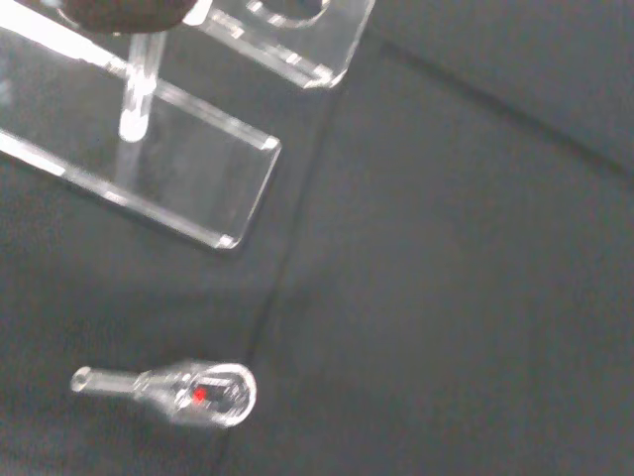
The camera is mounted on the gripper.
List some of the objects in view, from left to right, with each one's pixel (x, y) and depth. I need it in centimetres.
clear plastic holder: [92, 119], 42.8 cm
clear glass tube: [146, 51], 35.1 cm
clear plastic holder: [316, 51], 28.0 cm

